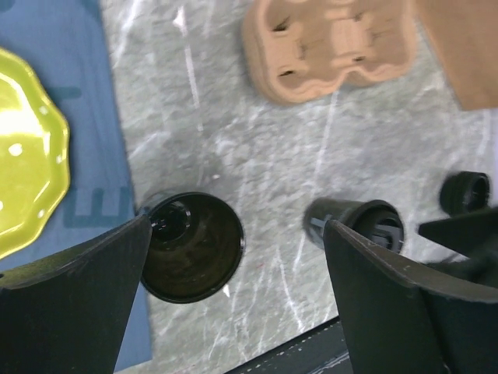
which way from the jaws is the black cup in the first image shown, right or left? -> Right.
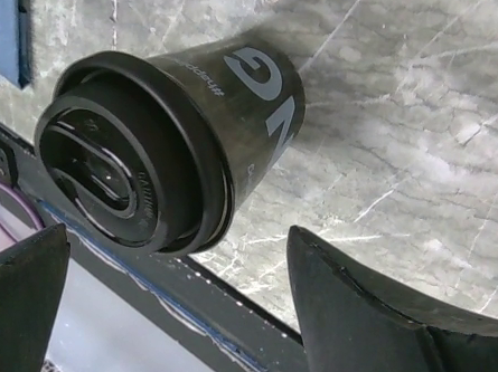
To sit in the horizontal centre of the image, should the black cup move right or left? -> Right.
